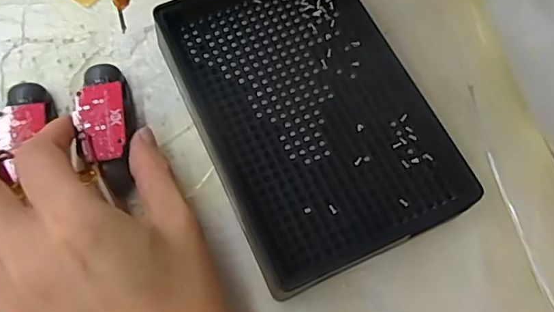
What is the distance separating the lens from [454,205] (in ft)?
0.73

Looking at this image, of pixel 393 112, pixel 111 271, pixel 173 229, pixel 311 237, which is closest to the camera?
pixel 111 271

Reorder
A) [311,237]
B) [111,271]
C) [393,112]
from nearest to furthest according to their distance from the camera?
[111,271], [311,237], [393,112]

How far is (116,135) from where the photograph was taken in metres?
0.22

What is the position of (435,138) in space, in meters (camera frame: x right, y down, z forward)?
(0.068, -0.008, 0.229)

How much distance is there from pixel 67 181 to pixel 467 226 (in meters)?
0.17

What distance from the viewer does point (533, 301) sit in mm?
228

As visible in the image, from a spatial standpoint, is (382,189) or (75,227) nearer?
(75,227)

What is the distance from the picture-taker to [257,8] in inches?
9.81

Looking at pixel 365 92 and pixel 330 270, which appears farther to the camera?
pixel 365 92

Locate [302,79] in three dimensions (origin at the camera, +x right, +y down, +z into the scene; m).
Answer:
(0.011, -0.035, 0.238)

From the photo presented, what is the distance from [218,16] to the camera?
9.71 inches

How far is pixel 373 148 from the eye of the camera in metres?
0.23

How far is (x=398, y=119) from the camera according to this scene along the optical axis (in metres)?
0.23

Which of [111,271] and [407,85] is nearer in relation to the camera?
[111,271]

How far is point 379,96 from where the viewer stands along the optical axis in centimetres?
23.7

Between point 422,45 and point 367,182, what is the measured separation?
86mm

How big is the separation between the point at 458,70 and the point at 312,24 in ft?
0.25

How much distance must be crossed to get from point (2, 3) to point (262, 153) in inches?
6.48

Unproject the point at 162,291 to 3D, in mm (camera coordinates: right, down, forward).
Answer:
(-38, 45, 174)

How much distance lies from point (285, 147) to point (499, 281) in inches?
4.18

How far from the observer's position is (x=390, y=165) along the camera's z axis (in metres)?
0.23

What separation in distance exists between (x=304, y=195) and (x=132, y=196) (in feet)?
0.25
